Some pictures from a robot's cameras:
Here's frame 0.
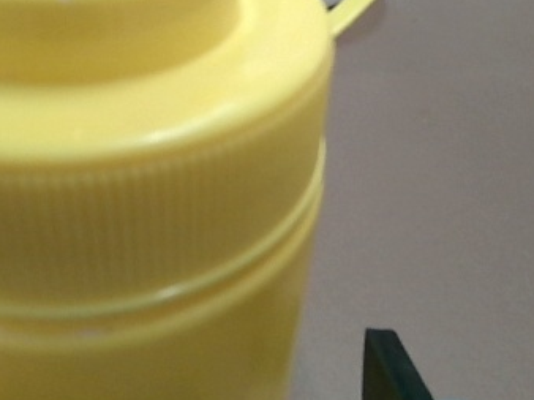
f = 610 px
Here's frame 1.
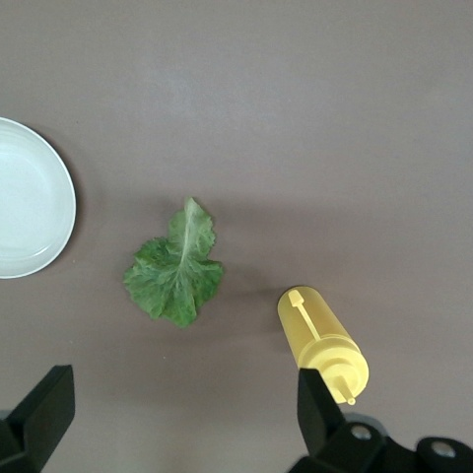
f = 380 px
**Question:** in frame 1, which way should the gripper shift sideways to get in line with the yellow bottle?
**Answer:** Right

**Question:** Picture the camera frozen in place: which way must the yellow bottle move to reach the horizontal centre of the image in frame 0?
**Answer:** Right

